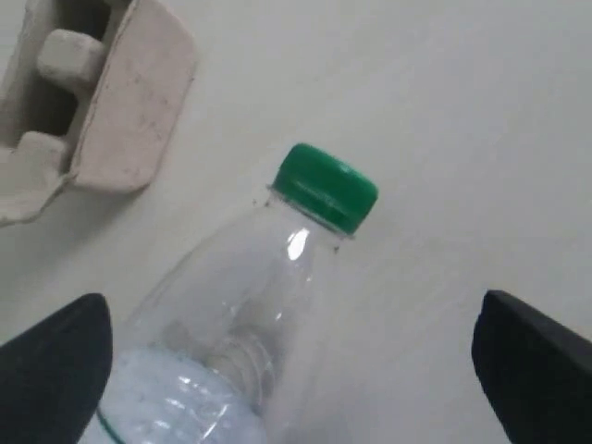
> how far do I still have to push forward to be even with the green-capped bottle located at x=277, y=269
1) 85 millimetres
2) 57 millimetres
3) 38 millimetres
2)
